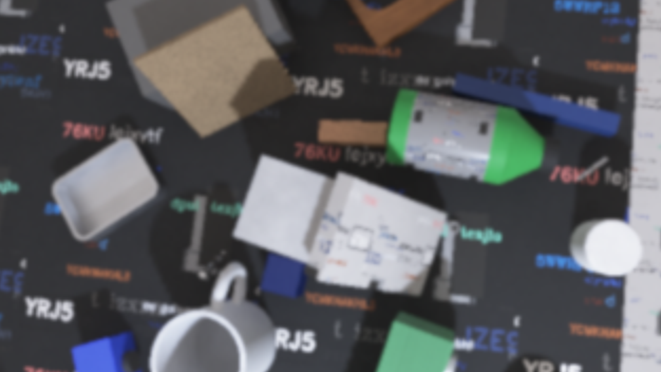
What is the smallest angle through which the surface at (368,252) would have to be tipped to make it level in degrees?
63°
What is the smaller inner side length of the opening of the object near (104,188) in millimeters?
57 mm
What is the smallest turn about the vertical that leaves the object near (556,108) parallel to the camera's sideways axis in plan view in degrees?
17°
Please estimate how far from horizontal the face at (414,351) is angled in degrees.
0°
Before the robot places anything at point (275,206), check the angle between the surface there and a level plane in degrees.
0°
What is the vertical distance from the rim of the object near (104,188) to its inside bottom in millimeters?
18 mm
